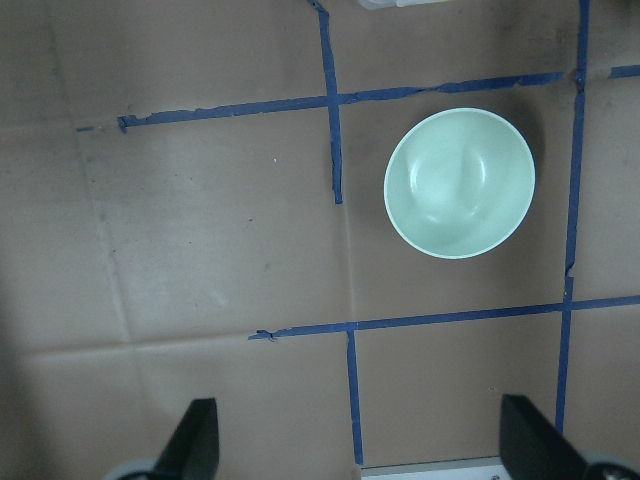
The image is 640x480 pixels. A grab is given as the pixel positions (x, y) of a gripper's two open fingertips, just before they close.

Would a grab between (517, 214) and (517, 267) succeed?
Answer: No

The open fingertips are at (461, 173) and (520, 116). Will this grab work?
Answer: Yes

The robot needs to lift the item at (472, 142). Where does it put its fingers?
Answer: [[455, 189], [515, 233]]

